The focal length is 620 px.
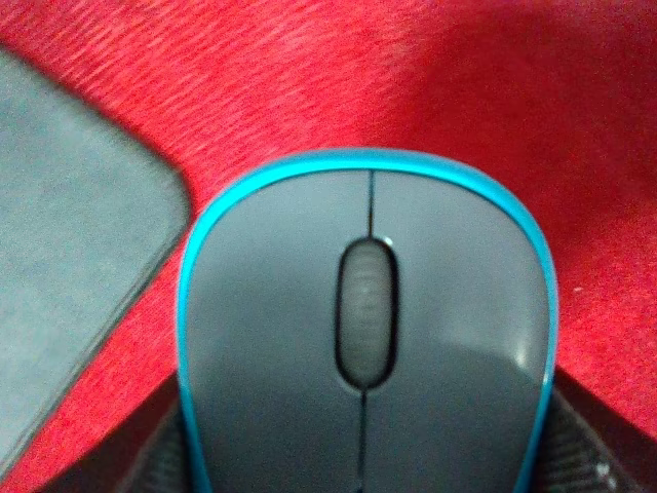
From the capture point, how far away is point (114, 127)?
0.564ft

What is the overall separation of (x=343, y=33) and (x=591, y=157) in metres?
0.072

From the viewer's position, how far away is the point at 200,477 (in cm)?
9.6

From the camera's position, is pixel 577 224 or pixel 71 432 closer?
pixel 71 432

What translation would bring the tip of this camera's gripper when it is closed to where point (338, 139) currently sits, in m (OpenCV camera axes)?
(-0.003, -0.060, 0.045)

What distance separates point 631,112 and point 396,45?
0.062m

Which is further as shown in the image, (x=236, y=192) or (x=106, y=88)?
(x=106, y=88)

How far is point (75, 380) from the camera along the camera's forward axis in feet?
0.684

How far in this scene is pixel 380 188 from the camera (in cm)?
9.0

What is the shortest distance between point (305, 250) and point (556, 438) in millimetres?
46

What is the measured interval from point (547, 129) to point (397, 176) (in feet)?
0.288

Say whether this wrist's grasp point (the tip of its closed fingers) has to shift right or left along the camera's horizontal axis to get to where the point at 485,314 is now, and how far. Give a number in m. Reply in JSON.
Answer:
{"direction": "right", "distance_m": 0.018}

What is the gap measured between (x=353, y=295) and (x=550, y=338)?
3.1 cm

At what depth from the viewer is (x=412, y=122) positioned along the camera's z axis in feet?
0.540

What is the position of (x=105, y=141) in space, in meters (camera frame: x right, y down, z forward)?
(-0.064, -0.030, 0.173)

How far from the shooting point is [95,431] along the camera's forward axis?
106 millimetres

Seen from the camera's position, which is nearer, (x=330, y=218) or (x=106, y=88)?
(x=330, y=218)

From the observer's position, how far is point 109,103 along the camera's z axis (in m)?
0.170

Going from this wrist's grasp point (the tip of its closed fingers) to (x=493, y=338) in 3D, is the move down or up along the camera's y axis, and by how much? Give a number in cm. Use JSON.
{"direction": "up", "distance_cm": 1.7}

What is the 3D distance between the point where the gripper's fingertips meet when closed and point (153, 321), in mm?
97

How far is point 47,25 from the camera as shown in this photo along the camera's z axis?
6.46 inches

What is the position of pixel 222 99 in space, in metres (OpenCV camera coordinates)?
(-0.030, -0.040, 0.168)

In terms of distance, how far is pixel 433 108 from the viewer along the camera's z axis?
6.41 inches

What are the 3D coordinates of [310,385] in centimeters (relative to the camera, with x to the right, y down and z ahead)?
(-0.4, 2.0, 9.1)

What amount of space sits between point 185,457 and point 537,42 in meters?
0.124
